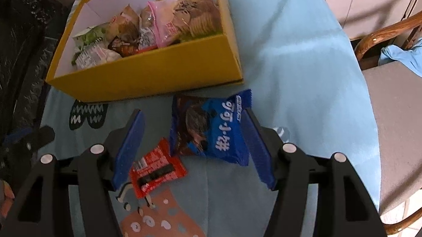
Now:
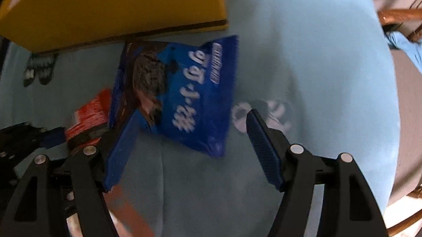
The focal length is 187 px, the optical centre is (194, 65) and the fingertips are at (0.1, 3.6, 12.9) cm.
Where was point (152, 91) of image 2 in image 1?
[200, 129]
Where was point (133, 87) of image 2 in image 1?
[187, 128]
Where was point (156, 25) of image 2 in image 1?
[196, 85]
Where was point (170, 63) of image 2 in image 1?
[211, 111]
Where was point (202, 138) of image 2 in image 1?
[235, 154]
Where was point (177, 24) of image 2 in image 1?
[211, 83]
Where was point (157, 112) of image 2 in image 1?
[204, 142]
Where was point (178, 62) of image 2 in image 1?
[216, 110]
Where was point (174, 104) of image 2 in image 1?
[216, 136]
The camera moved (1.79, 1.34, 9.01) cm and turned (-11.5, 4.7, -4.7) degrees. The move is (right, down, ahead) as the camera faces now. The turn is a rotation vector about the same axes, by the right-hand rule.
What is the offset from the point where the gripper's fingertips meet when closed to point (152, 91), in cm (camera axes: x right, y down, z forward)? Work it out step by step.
Same point in image 1: (200, 129)
Lens distortion: small
Without the rotation = (200, 129) rotated by (11.5, -4.7, 4.7) degrees = (181, 89)
Parallax in x = 181 - 152 = 29 px
Pixels from centre = 181 - 194 = -13 px
Depth = (focal length × move right - pixels from centre × move ahead) / parallax = (187 × 1.79 - (-13) × 9.01) / 29 = (334.73 - (-117.13)) / 29 = 451.86 / 29 = 15.6 cm
Right of the camera = (x - centre x) × depth / focal length = (152 - 194) × 15.6 / 187 = -3.5 cm
Down from the camera = (y - centre y) × depth / focal length = (91 - 65) × 15.6 / 187 = 2.2 cm
From the fingertips = (right, down, depth) - fingertips = (-3.5, 2.2, 15.6) - (0.1, 3.6, 12.9) = (-3.6, -1.4, 2.7) cm
Between the fingers? no
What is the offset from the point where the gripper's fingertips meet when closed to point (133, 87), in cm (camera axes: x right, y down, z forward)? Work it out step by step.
Same point in image 1: (187, 128)
Lens distortion: small
Without the rotation = (187, 128) rotated by (11.5, -4.7, 4.7) degrees = (169, 87)
Parallax in x = 169 - 133 = 36 px
Pixels from centre = 169 - 194 = -25 px
Depth = (focal length × move right - pixels from centre × move ahead) / parallax = (187 × 1.79 - (-25) × 9.01) / 36 = (334.73 - (-225.25)) / 36 = 559.98 / 36 = 15.6 cm
Right of the camera ≈ -5.3 cm
Down from the camera ≈ 1.9 cm
From the fingertips = (right, down, depth) - fingertips = (-5.3, 1.9, 15.6) - (0.1, 3.6, 12.9) = (-5.4, -1.7, 2.7) cm
Between the fingers? no
